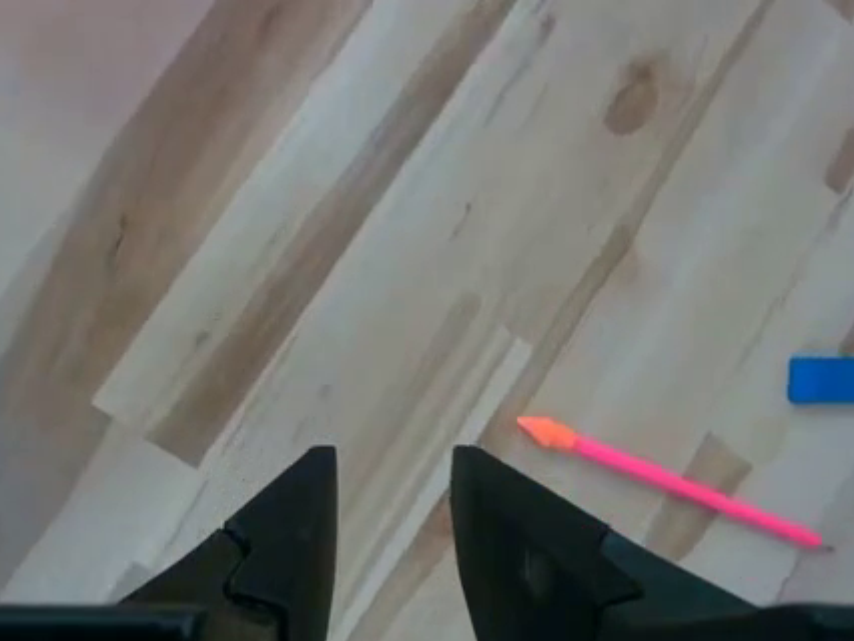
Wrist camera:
the pink stick at (588, 447) offset from the fingertips along pointing direction (m): 0.15
the blue eraser at (828, 379) L/R of the jaws: right
left or right from the gripper to the pink stick at (588, 447): right
the blue eraser at (828, 379) forward distance from tips along the tool axis (m): 0.19
